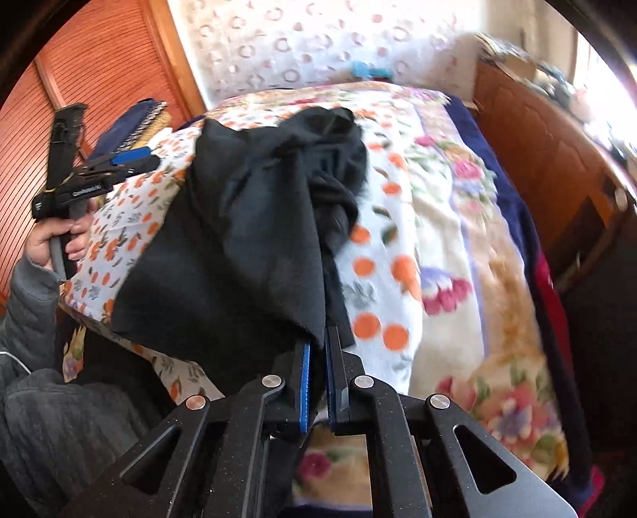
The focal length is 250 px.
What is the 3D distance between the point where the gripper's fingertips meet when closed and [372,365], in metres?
0.058

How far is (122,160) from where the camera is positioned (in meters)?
0.223

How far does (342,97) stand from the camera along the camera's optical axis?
1008mm

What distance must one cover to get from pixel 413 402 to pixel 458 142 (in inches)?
38.39

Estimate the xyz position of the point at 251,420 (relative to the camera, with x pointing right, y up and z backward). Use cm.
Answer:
(-1.9, -4.3, -6.0)

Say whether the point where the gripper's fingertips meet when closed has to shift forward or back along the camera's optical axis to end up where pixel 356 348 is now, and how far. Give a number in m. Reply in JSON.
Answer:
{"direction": "forward", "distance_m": 0.041}

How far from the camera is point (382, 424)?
57mm

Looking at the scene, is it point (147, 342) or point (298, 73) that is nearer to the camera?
point (147, 342)

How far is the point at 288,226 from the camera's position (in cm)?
16.5

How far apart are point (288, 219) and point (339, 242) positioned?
5.4cm

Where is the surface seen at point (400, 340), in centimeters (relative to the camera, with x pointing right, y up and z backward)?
(6.2, -5.2, -16.8)

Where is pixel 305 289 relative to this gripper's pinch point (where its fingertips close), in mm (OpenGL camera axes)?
(-7, 26, -2)

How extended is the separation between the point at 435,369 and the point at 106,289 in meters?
0.551

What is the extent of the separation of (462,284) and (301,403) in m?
0.485

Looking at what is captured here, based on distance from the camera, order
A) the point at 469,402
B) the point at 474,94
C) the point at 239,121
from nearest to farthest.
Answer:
the point at 469,402, the point at 239,121, the point at 474,94

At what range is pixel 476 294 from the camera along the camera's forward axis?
43.1 centimetres

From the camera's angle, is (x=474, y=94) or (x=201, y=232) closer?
(x=201, y=232)

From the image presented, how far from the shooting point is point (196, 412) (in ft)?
0.203

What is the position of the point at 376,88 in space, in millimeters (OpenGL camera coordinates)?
(323, 995, -1035)

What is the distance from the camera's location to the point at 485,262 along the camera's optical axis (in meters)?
0.466

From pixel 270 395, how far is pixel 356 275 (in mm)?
143

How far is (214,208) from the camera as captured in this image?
0.186 meters

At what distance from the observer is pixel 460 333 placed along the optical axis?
40.0cm

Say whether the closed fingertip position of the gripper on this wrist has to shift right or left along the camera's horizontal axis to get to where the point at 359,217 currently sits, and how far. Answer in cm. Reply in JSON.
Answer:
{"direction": "right", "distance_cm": 4.1}

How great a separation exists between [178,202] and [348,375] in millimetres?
286

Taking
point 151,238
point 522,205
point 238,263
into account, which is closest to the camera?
point 238,263

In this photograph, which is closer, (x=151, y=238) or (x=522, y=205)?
(x=151, y=238)
